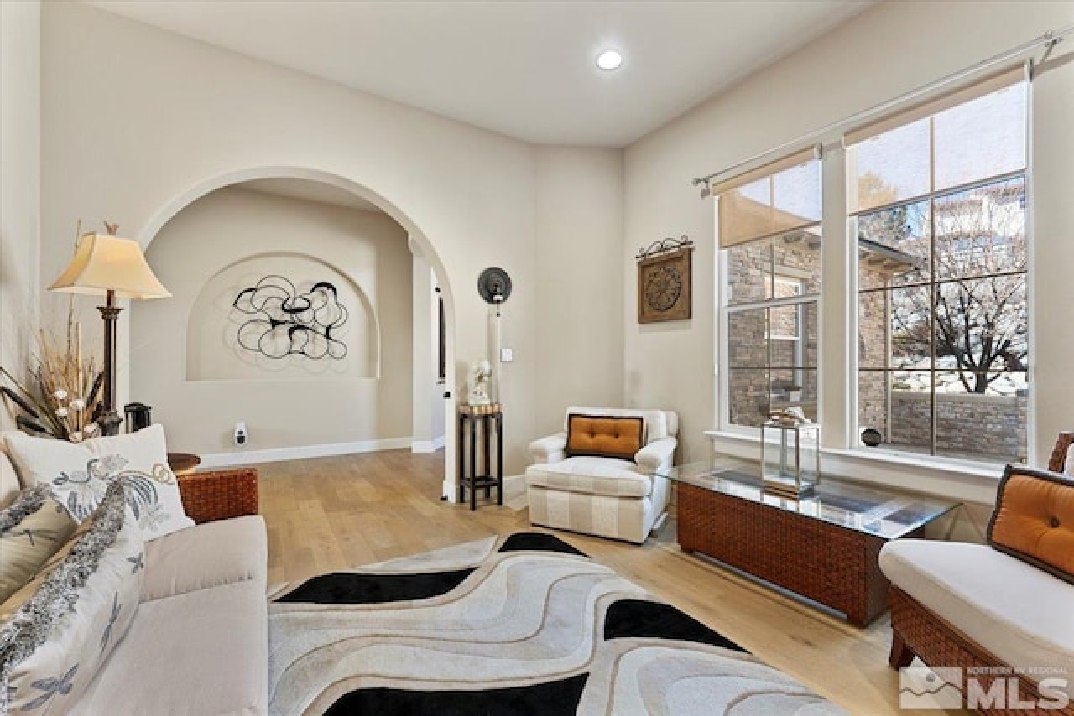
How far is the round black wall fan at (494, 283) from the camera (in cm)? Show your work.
Endpoints: (494, 266), (494, 303)
True size: about 30.9 cm
Size in pixels = 303 - 266 = 37 px
Focal length: about 470 px
Distance from the camera = focal length * true size / size in pixels = 470 * 30.9 / 37 = 392.5 cm
